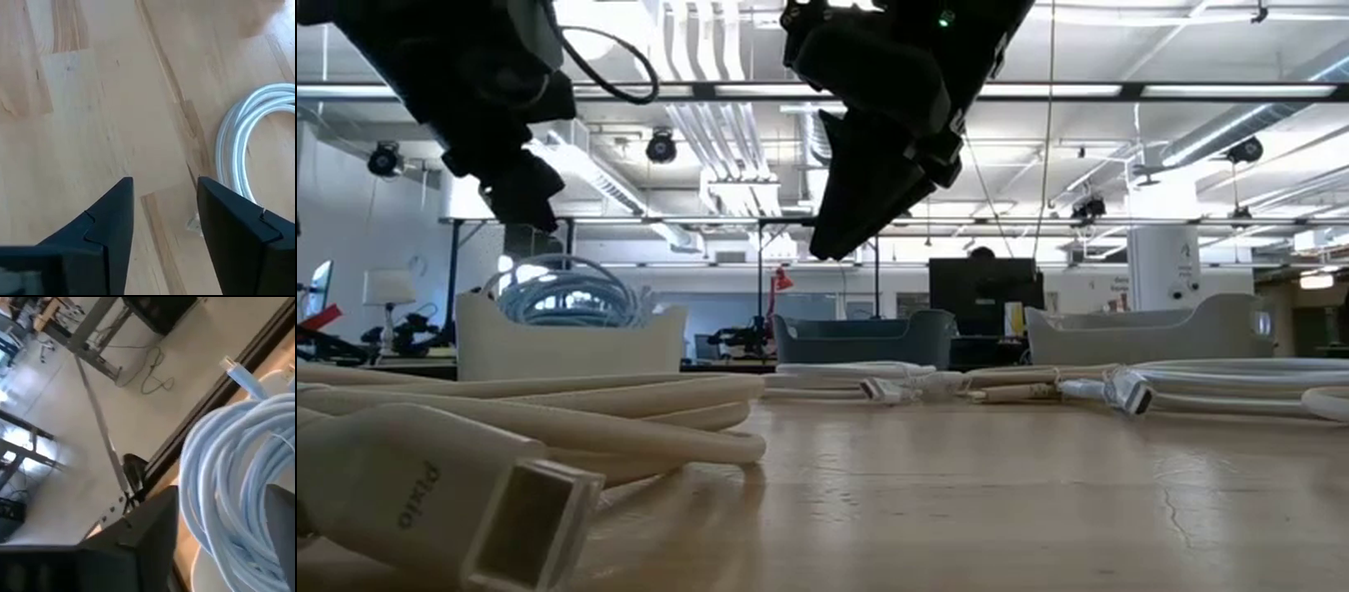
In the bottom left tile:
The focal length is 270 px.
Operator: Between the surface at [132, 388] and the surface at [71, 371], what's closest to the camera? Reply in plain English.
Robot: Comparing the surface at [132, 388] and the surface at [71, 371], the smaller distance from the camera belongs to the surface at [132, 388].
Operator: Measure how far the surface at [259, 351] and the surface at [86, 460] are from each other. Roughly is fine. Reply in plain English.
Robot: The surface at [259, 351] and the surface at [86, 460] are 233 cm apart.
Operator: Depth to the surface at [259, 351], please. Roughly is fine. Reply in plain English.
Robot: From where the picture was taken, the surface at [259, 351] is about 35 cm away.
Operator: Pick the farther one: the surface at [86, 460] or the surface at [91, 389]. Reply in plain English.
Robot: Of the surface at [86, 460] and the surface at [91, 389], the one sitting further away is the surface at [91, 389].
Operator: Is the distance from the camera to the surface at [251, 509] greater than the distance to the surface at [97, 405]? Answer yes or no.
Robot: No
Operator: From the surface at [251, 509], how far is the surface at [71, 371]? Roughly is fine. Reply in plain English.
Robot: The Euclidean distance from the surface at [251, 509] to the surface at [71, 371] measures 419 cm.
